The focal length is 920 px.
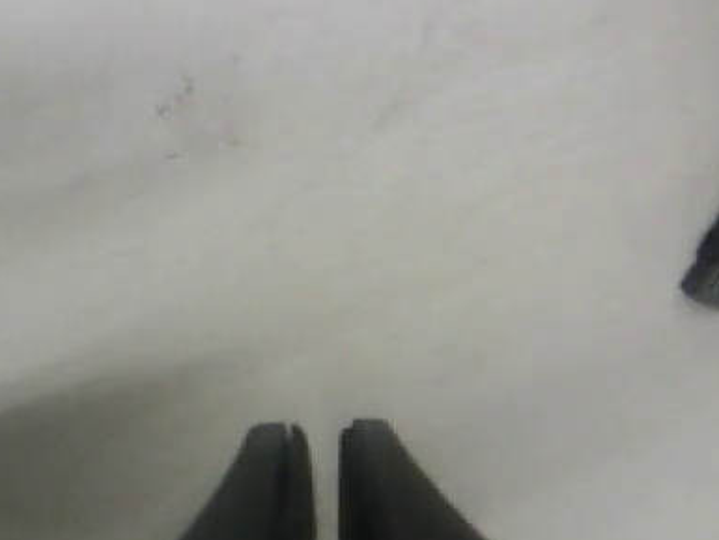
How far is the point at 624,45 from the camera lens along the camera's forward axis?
192 millimetres

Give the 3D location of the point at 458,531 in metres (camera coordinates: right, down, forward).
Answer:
(0.009, 0.025, 0.088)

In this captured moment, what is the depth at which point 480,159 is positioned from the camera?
18.5cm

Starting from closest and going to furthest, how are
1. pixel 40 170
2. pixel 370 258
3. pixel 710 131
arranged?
pixel 40 170, pixel 370 258, pixel 710 131

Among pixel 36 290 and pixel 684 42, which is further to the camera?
pixel 684 42

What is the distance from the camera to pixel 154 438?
0.557 ft

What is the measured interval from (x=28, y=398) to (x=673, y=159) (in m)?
0.14

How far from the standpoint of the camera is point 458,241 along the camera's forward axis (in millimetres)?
186

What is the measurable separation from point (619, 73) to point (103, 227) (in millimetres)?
108

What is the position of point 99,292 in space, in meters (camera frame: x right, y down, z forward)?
(-0.046, 0.004, 0.162)

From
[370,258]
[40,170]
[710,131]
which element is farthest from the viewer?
[710,131]

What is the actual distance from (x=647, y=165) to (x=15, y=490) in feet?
0.47

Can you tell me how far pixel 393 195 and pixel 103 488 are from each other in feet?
0.26

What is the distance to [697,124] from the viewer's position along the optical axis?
202mm

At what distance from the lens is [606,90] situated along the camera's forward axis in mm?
193

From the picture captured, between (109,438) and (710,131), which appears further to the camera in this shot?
(710,131)

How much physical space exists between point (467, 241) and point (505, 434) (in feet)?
0.14

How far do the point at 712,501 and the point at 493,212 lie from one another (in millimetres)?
92

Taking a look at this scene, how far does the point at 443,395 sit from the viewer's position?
191 millimetres

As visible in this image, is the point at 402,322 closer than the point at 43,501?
No

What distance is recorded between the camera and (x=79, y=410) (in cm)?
16.4

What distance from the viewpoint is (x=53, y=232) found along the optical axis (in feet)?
0.52

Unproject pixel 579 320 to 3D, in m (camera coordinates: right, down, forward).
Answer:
(0.047, 0.011, 0.199)
